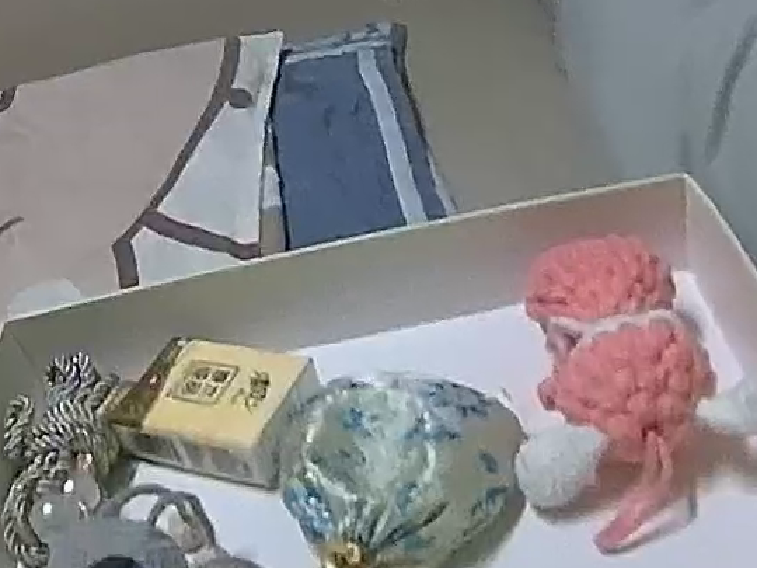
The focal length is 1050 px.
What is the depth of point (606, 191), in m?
0.444
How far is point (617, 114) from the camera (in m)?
0.523
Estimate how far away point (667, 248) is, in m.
0.460
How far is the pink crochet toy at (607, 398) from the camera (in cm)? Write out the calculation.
Real size ≈ 8.2 cm
Opposite edges: (522, 489), (683, 318)
Apparent size = √((683 - 522)² + (489 - 318)²) = 235 px
Depth = focal length × real size / apparent size = 1050 × 8.2 / 235 = 36.6 cm
